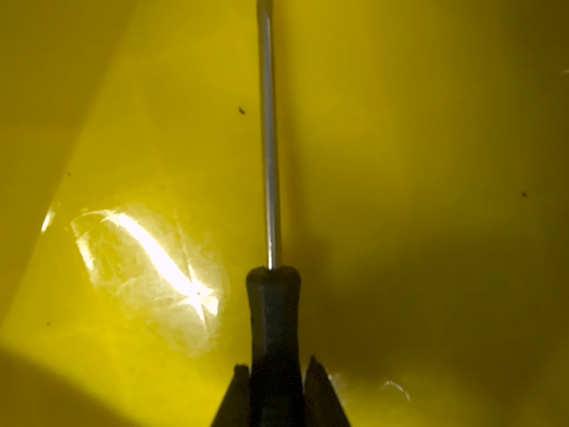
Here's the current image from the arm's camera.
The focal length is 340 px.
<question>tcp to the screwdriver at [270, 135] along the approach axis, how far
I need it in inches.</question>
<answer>1.1</answer>
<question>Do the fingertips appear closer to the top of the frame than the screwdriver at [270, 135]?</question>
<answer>no</answer>
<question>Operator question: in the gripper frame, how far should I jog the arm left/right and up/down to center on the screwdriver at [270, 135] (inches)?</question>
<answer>left: 0.2; up: 2.4</answer>
